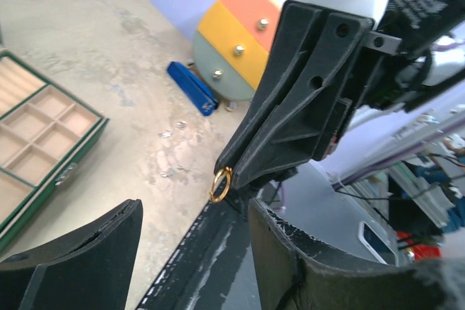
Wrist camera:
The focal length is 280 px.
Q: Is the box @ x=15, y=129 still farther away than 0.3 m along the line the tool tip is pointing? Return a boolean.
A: false
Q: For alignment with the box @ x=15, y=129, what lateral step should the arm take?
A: Something like 24.1 cm to the left.
